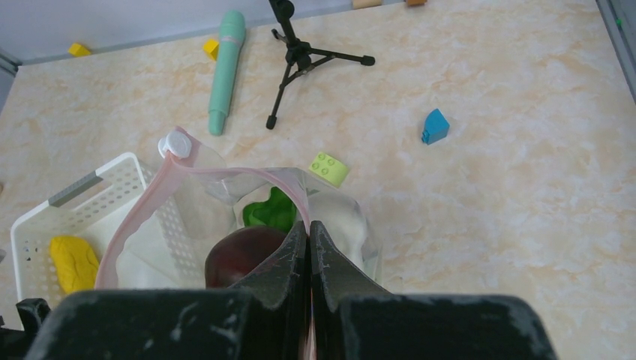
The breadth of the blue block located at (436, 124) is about 36 mm.
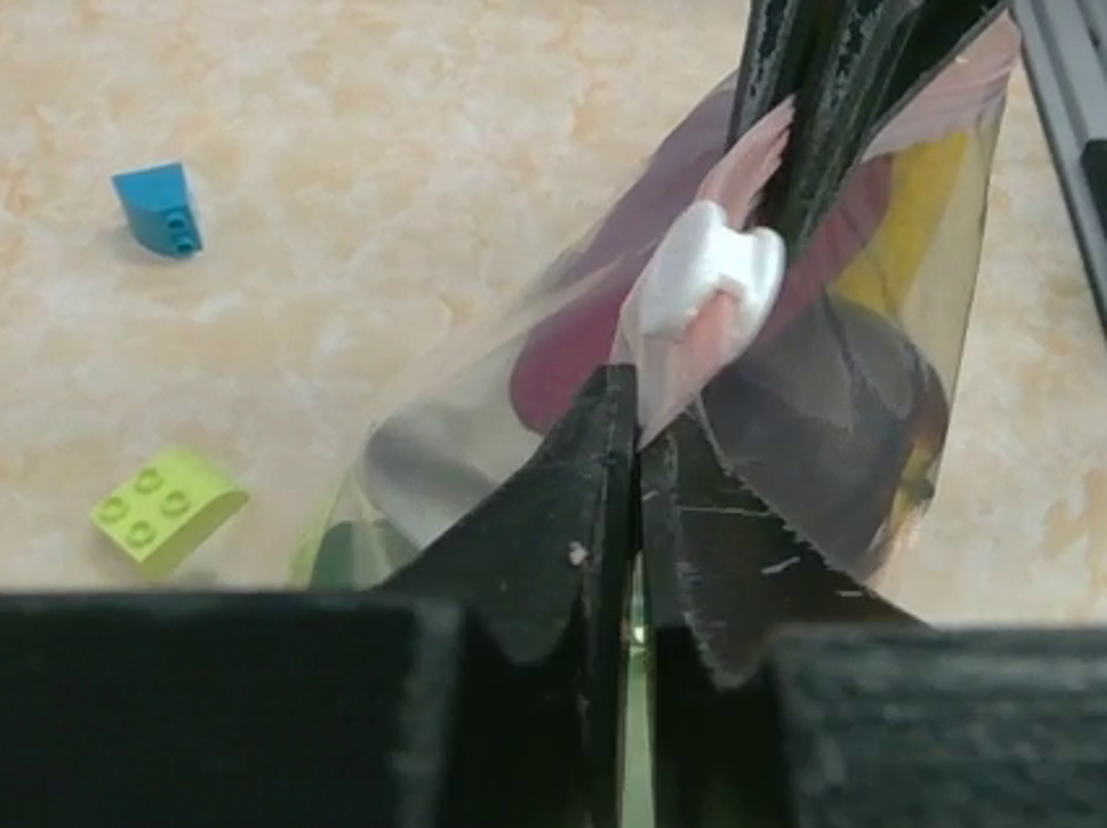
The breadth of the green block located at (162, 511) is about 42 mm.
